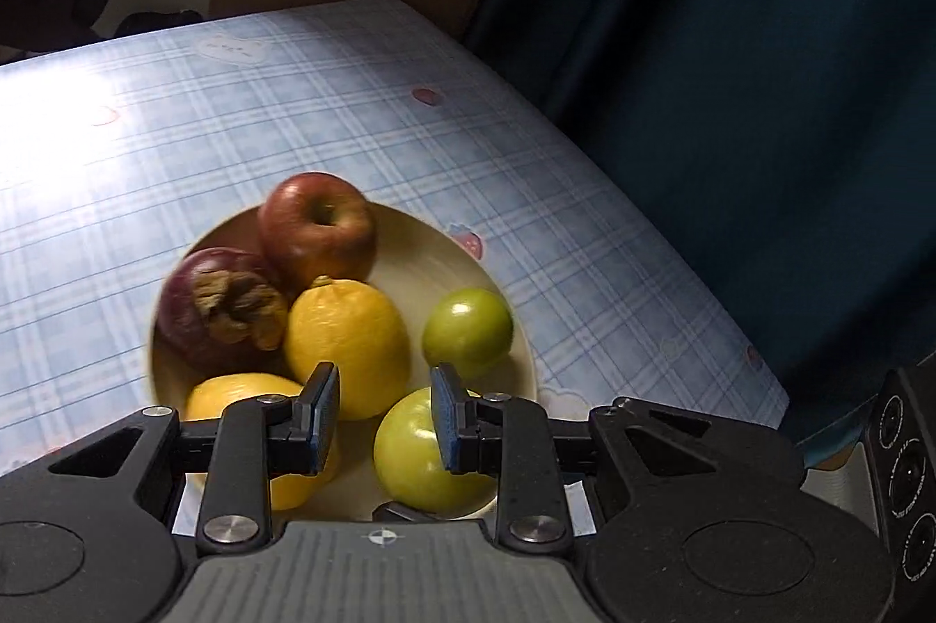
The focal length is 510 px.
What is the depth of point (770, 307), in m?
0.366
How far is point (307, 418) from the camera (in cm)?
9.8
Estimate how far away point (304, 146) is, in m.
0.335
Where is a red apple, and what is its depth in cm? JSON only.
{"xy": [319, 227], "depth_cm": 21.9}
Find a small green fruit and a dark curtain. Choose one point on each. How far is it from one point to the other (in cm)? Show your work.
Small green fruit: at (468, 335), depth ≈ 24.3 cm
Dark curtain: at (743, 60), depth ≈ 34.7 cm
Gap across the image ≈ 33.5 cm
Depth gap = 34.7 − 24.3 = 10.4 cm
Total distance = √(gap across the image² + depth gap²) = √(33.5² + 10.4²) = 35.1 cm
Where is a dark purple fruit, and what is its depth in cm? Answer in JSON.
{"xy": [218, 318], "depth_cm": 18.6}
